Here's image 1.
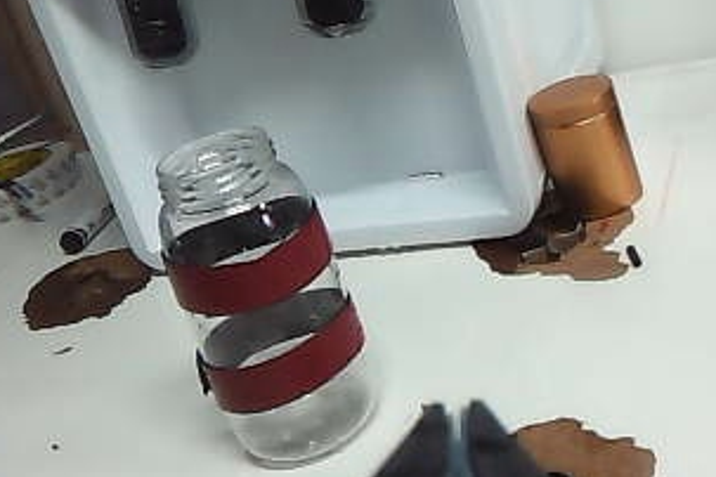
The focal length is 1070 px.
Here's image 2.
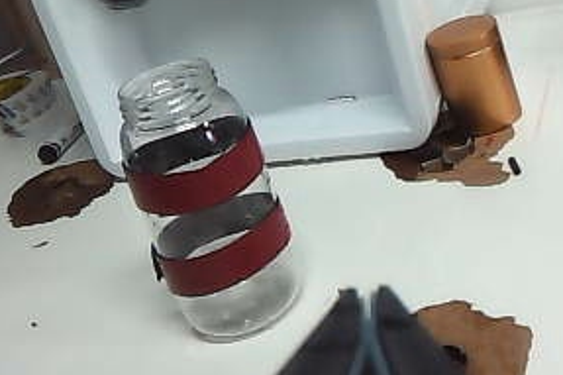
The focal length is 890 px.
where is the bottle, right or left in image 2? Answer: left
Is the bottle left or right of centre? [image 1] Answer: left
